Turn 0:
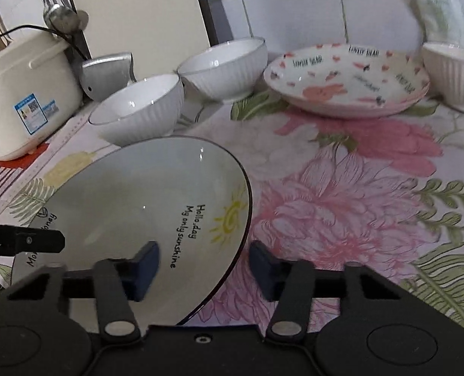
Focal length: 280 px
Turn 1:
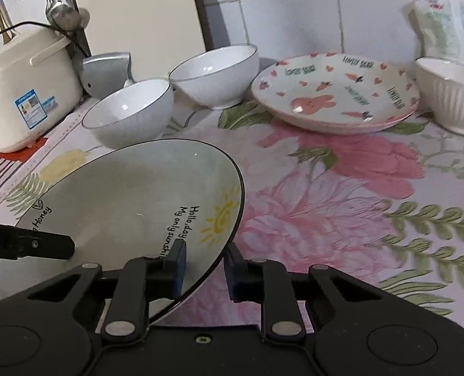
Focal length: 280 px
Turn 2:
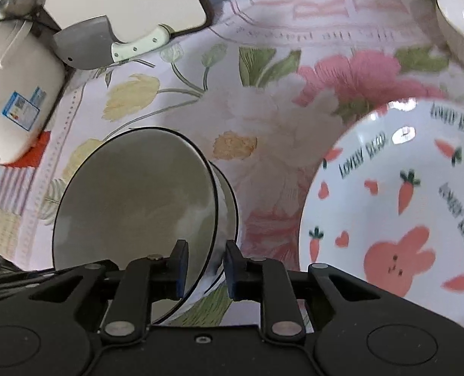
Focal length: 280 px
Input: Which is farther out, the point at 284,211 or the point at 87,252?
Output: point at 284,211
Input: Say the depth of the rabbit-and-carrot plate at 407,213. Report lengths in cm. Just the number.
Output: 16.3
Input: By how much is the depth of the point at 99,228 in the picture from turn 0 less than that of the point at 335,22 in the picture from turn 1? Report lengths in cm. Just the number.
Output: 12.1
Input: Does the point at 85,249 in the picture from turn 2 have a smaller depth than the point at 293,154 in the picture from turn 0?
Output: yep
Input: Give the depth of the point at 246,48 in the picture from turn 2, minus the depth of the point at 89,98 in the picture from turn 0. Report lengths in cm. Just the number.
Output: -25.1
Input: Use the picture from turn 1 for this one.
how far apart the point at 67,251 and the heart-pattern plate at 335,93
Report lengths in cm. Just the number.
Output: 35.4
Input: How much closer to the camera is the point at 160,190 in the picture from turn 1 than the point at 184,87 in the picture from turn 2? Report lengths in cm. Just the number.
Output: 8.1
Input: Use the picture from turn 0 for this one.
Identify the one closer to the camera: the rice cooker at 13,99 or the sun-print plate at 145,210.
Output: sun-print plate
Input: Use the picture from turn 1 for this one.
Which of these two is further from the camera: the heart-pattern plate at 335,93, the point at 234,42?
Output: point at 234,42
